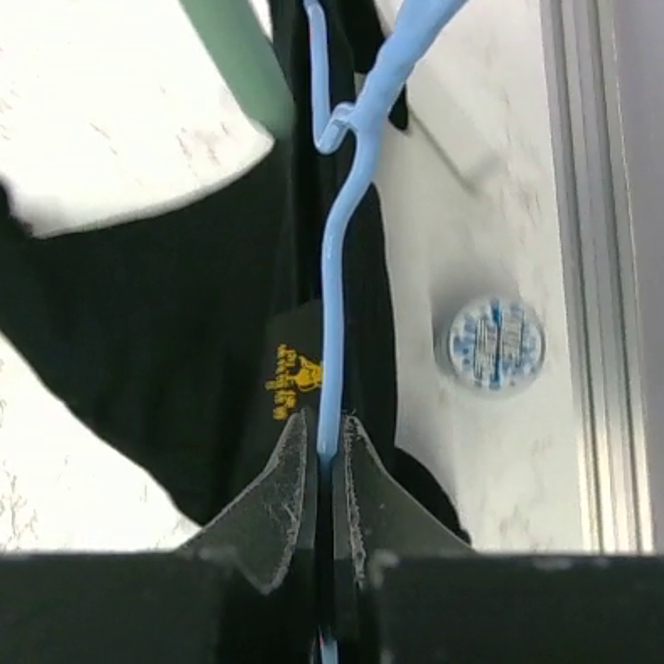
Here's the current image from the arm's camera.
**Is the breadth of the small round white-and-blue disc smaller than 3.3 cm? Answer yes or no.**
No

